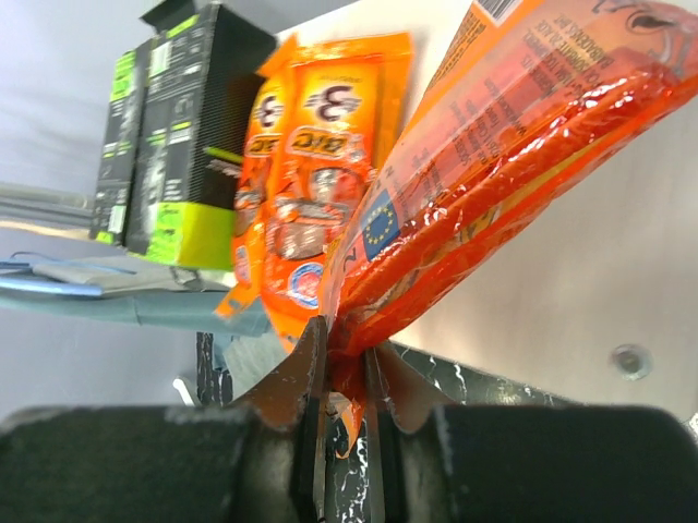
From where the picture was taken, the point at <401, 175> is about four inches away.
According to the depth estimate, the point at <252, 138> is twelve inches from the camera.
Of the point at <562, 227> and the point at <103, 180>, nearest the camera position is the point at <562, 227>.
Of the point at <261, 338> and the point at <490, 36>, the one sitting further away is the point at <261, 338>.
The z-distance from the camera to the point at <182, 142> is twelve inches.
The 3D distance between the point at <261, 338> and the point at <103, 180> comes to eighteen inches.
